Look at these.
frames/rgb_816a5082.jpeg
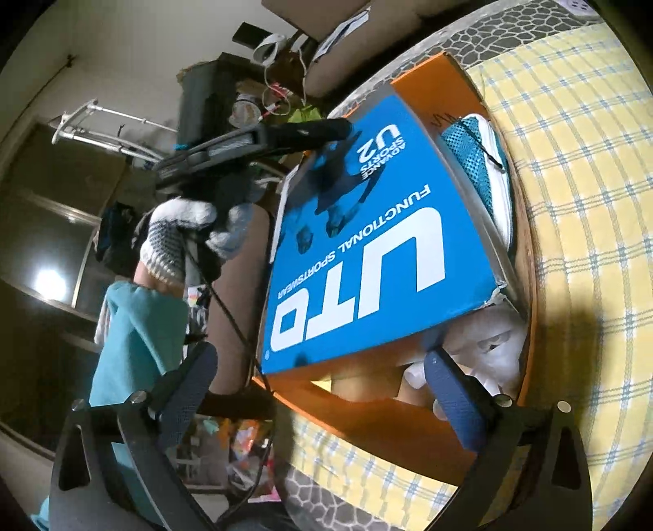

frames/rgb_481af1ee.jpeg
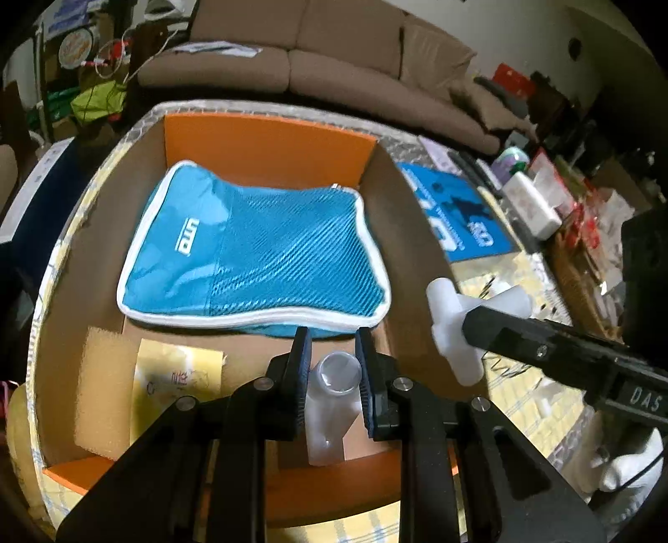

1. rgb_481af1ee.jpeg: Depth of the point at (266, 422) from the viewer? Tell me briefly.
The point at (266, 422) sits about 2.6 inches away.
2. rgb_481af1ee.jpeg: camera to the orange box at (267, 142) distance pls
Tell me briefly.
The camera is 9.1 inches from the orange box at (267, 142).
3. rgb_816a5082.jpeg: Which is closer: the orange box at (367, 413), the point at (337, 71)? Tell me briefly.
Closer: the orange box at (367, 413)
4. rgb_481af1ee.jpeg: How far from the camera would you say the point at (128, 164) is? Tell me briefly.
Estimated at 5.5 inches.
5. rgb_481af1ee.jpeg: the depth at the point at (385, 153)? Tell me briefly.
Estimated at 9.5 inches.
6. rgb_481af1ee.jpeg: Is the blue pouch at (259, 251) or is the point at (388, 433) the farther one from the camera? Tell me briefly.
The blue pouch at (259, 251) is farther.
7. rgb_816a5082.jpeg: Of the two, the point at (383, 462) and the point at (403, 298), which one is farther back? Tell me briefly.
the point at (383, 462)
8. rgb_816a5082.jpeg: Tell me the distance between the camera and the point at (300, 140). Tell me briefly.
That's 6.3 inches.
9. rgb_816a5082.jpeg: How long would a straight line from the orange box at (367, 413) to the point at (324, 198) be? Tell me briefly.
Approximately 6.8 inches.
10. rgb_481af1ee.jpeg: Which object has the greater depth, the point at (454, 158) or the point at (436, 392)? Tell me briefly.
It's the point at (454, 158).
